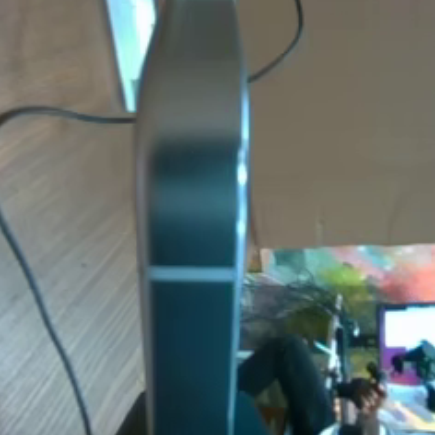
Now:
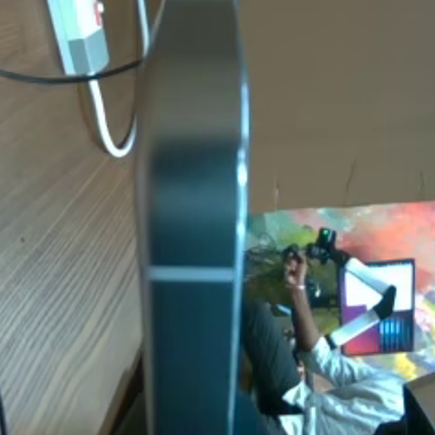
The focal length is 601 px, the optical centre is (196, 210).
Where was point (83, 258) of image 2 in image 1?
[136, 286]
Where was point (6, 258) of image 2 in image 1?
[68, 283]
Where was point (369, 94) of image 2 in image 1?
[416, 136]
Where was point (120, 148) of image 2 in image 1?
hidden
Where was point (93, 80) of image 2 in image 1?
hidden
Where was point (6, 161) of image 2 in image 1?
[73, 191]
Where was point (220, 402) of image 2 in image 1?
on the gripper
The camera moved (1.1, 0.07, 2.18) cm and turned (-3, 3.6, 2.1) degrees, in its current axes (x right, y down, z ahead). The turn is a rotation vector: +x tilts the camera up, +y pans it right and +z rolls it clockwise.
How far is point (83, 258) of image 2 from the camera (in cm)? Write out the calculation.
In image 1: (136, 286)
Lens distortion: small
With the camera's turn undone = (136, 286) rotated by (3, -3.6, -2.1) degrees = (100, 258)
Disparity in x = 100 - 83 = 17 px
Pixels from centre = 100 - 196 = -96 px
Depth = (focal length * move right - pixels from centre * move ahead) / disparity = (601 * 1.1 - (-96) * 2.18) / 17 = (661.1 - (-209.28)) / 17 = 870.38 / 17 = 51.2 cm
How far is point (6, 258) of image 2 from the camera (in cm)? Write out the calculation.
In image 1: (68, 283)
Lens distortion: small
With the camera's turn undone = (68, 283) rotated by (3, -3.6, -2.1) degrees = (31, 257)
Disparity in x = 31 - 6 = 25 px
Pixels from centre = 31 - 196 = -165 px
Depth = (focal length * move right - pixels from centre * move ahead) / disparity = (601 * 1.1 - (-165) * 2.18) / 25 = (661.1 - (-359.7)) / 25 = 1020.8 / 25 = 40.8 cm
